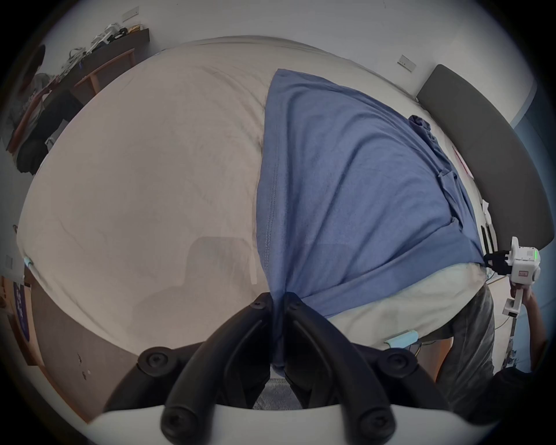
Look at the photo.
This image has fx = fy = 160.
**When you look at this picture and think about how far things are from the camera, which would you say is nearer, point (161, 281) or point (397, 194)?**
point (161, 281)

**When you look at this picture and think about how far things are from the camera, which would you say is nearer, point (254, 144) or point (315, 340)?**
point (315, 340)

**When you look at this picture and think about how far things are from the camera, which would you say is nearer, point (168, 211) or point (306, 324)?**
point (306, 324)

**Distance of point (200, 102) from the lens?**
21.2cm

